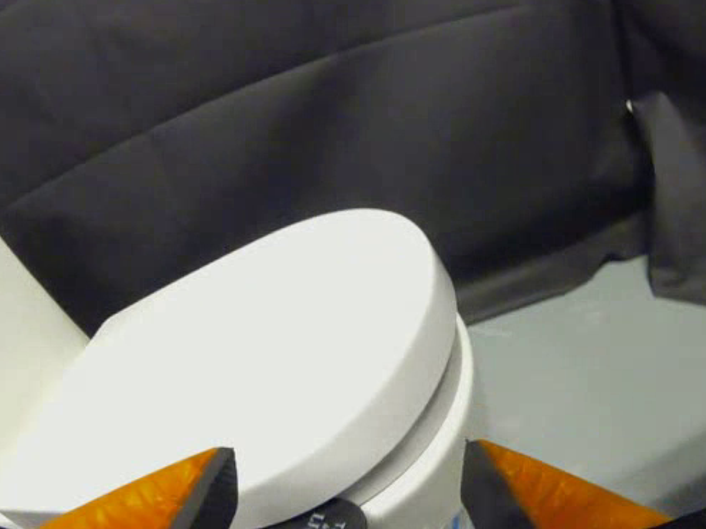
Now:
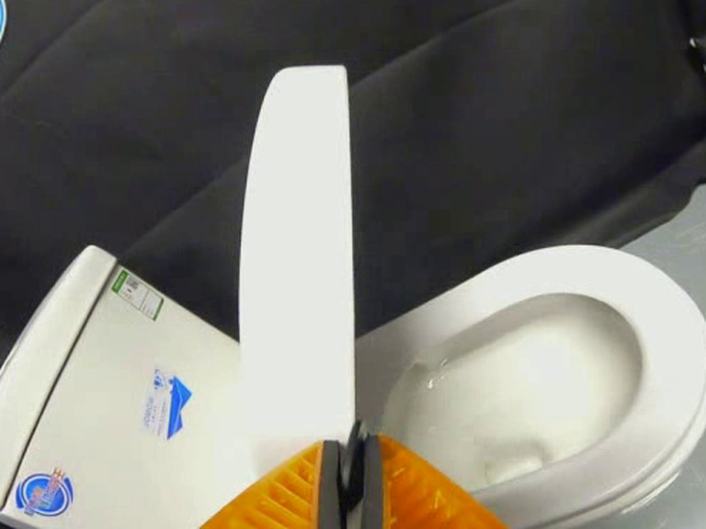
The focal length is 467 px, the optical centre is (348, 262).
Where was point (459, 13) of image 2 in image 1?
[359, 36]
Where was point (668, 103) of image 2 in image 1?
[584, 166]
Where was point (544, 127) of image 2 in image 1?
[426, 165]
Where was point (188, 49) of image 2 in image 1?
[105, 33]
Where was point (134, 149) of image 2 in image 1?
[36, 115]
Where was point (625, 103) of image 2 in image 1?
[529, 156]
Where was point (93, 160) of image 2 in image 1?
[2, 118]
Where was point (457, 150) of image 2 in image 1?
[325, 172]
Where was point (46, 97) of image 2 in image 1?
out of view
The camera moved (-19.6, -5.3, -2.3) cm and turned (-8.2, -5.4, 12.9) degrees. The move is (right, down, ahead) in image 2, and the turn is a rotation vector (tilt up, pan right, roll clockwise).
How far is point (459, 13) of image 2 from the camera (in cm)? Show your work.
In image 1: (359, 36)
Lens distortion: too large to triangulate
Depth ≈ 60.8 cm
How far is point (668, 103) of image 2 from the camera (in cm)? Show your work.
In image 1: (584, 166)
Lens distortion: too large to triangulate
Depth ≈ 72.1 cm
